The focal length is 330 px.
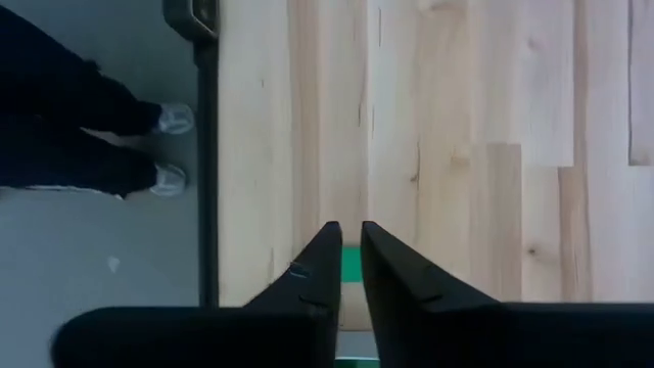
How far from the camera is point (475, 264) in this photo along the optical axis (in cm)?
29.3

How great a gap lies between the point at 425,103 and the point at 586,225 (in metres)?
0.173

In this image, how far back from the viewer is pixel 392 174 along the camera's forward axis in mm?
300

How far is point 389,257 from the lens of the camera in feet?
0.260

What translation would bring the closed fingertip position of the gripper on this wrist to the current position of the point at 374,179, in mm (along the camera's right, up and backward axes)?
(34, 21, -193)

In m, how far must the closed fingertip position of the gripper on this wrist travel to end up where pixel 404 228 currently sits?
0.201

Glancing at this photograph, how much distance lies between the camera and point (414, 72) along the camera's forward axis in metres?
0.298

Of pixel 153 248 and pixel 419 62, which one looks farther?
pixel 153 248

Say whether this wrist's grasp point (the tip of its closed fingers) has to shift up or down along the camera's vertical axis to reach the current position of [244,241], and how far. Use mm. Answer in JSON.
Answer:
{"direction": "down", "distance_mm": 38}

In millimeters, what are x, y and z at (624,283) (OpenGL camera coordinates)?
(255, -87, -280)

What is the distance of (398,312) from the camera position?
0.071 meters

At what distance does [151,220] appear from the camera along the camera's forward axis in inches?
15.13

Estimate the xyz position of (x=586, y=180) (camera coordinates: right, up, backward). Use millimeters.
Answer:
(225, 1, -284)

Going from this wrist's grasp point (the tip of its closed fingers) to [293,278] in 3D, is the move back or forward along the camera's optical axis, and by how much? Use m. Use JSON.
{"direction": "back", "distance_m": 0.040}

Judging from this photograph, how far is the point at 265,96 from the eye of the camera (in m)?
0.312

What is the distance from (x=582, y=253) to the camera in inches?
11.17

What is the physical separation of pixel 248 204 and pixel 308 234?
62 millimetres

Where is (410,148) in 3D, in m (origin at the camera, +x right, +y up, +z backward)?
(0.077, 0.030, -0.299)

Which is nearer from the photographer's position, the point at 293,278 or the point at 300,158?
the point at 293,278

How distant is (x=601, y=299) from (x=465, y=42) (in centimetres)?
25.1

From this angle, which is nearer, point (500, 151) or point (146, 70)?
point (500, 151)

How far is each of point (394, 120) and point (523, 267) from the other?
17.2 cm

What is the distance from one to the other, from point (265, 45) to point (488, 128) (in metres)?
0.218

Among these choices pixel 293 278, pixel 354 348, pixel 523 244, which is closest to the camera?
pixel 293 278

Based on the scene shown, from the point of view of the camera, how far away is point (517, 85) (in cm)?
28.9

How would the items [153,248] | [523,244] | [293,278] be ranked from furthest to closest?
[153,248] > [523,244] > [293,278]

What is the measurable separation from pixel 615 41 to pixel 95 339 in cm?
39.2
